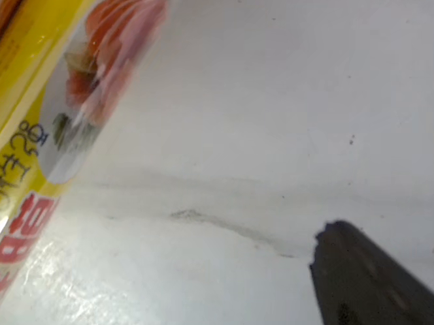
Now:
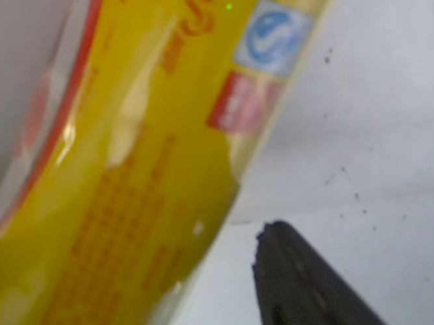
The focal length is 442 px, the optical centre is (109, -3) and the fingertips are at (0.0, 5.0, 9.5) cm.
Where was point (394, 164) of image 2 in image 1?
[400, 233]
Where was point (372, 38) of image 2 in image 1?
[382, 133]
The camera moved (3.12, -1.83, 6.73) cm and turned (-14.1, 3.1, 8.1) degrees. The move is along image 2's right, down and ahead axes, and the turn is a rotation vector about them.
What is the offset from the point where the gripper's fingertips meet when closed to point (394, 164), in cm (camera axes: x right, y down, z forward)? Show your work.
Same point in image 1: (400, 233)
Lens distortion: small, but non-square pixels can throw off triangulation
Estimated depth ≈ 12.1 cm
Right of the camera ≈ 7.8 cm
Down from the camera ≈ 4.3 cm
Offset = (right, down, depth) − fingertips = (7.8, 4.3, 12.1) − (0.0, 5.0, 9.5) = (7.8, -0.7, 2.6) cm
Would the fingertips close on that exact spot? no
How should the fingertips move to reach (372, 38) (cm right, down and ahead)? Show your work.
Same point in image 1: (382, 133)
Lens distortion: small, but non-square pixels can throw off triangulation
Estimated depth ≈ 11.0 cm
Right of the camera = (x − centre x) × depth / focal length = (372 − 109) × 11.0 / 442 = 6.5 cm
Down from the camera = (y − centre y) × depth / focal length = (38 − (-3)) × 11.0 / 442 = 1.0 cm
Offset = (right, down, depth) − fingertips = (6.5, 1.0, 11.0) − (0.0, 5.0, 9.5) = (6.5, -4.0, 1.5) cm
Would the fingertips close on that exact spot? no
